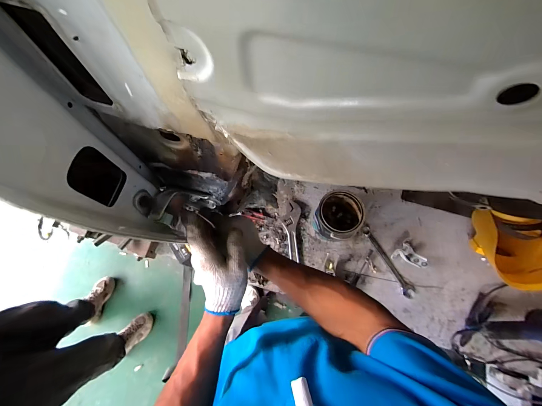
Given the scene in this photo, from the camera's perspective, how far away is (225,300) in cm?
36.7

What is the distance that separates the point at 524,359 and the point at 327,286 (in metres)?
0.916

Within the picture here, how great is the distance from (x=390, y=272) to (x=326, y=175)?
903 mm

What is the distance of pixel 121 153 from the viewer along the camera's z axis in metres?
0.294

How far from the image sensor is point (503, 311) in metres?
0.820

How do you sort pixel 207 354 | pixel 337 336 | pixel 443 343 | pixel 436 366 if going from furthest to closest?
pixel 443 343 → pixel 337 336 → pixel 207 354 → pixel 436 366

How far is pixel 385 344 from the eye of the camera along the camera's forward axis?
1.032ft

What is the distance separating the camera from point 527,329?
29.04 inches

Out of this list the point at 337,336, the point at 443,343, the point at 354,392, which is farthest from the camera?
the point at 443,343

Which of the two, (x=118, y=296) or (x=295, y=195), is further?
(x=118, y=296)

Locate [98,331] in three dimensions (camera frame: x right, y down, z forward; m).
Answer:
(-0.945, 0.704, 1.340)

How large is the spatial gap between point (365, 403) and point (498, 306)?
91.6cm

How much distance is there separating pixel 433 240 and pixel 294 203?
534 mm

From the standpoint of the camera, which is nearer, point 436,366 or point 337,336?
point 436,366

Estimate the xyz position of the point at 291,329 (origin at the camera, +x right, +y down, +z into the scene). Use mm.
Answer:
(39, 238, 462)

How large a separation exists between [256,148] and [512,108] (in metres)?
0.127

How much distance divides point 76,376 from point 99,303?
0.593m

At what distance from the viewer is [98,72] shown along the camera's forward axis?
16.1 cm

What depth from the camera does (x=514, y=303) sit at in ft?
2.985

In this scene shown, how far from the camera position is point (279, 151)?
159 mm

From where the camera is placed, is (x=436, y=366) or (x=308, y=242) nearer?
(x=436, y=366)

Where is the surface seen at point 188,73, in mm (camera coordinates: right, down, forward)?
(-45, -70, 133)

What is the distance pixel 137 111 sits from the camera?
193 millimetres
